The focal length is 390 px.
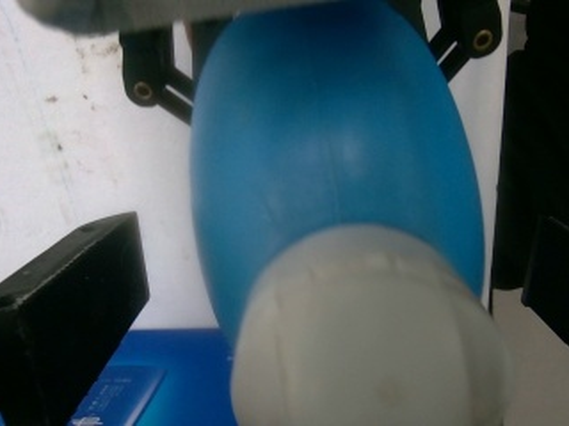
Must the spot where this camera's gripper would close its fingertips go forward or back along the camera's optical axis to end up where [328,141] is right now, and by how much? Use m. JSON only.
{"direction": "back", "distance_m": 0.043}

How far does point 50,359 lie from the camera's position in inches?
2.54

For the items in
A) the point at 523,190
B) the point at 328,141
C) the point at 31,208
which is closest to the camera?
the point at 328,141

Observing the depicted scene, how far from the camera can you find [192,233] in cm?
27.9

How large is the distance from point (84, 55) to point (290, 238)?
0.24 meters

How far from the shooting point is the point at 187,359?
27.5 centimetres

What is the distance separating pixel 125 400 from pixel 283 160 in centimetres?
23.7

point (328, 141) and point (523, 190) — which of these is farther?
point (523, 190)

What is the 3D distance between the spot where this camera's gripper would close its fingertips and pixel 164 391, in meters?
0.20

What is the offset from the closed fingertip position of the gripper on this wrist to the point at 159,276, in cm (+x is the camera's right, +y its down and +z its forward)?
(-10.8, 4.1, 18.2)

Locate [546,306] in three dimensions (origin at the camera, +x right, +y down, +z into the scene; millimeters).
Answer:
(60, 21, 86)

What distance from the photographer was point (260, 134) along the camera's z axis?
0.08 meters

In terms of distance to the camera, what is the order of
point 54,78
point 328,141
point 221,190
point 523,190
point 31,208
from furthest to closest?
point 523,190 > point 31,208 > point 54,78 > point 221,190 > point 328,141

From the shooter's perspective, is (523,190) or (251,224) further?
(523,190)

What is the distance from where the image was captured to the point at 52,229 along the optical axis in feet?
0.95

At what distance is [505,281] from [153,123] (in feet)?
1.18

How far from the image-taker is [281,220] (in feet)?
0.23

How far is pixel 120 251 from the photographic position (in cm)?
8.5

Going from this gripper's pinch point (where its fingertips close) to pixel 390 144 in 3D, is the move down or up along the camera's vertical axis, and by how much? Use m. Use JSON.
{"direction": "up", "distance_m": 0.019}

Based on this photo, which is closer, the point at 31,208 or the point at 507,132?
the point at 31,208

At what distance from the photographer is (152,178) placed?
26.8cm

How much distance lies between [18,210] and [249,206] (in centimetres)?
27.2

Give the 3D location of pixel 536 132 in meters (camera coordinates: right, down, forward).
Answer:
(0.224, -0.072, 0.334)

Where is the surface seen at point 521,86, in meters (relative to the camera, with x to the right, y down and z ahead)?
(0.218, -0.117, 0.346)

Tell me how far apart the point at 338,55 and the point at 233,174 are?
37mm

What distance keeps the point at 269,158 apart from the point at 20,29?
25.0 centimetres

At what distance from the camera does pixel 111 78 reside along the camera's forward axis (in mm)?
247
